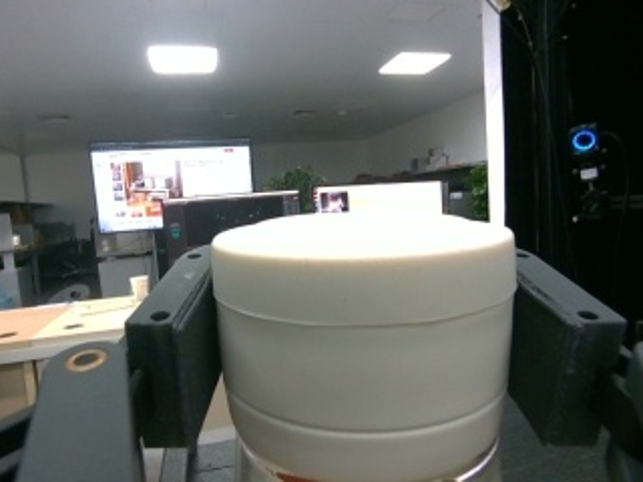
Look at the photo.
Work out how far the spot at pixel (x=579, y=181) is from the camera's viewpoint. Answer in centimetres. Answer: 112.6 centimetres from the camera.
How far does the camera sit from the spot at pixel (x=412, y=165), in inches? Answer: Close to 216.5 inches.
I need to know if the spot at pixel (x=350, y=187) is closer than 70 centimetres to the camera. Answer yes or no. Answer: no
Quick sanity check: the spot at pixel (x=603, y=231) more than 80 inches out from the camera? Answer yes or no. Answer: no
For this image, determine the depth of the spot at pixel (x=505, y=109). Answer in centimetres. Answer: I'd estimate 116.3 centimetres.
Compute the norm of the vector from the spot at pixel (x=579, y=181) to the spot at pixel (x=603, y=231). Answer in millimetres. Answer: I get 142 millimetres.
